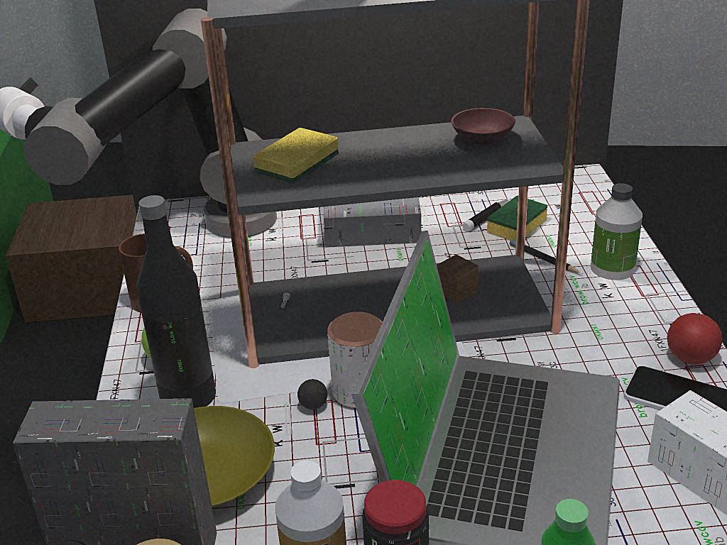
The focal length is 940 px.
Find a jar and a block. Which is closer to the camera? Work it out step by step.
Jar: pixel (395, 514), depth ≈ 93.3 cm
Block: pixel (458, 277), depth ≈ 139.4 cm
Depths: 93.3 < 139.4
Closer: jar
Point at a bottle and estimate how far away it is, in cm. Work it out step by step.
Pixel: (309, 509)
Endpoints: (275, 502), (342, 502)
Span in the image = 342 − 275 = 67 px
True span ≈ 6.8 cm
Distance from the camera = focal length × true span ÷ span in the image = 940 × 6.8 ÷ 67 = 95.4 cm
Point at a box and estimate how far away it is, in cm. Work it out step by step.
Pixel: (116, 471)
Endpoints: (23, 475), (204, 471)
Span in the image = √((204 − 23)² + (475 − 471)²) = 181 px
True span ≈ 18.1 cm
Distance from the camera = focal length × true span ÷ span in the image = 940 × 18.1 ÷ 181 = 94.0 cm
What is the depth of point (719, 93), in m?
3.571
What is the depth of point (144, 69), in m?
1.446
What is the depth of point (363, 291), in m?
1.455
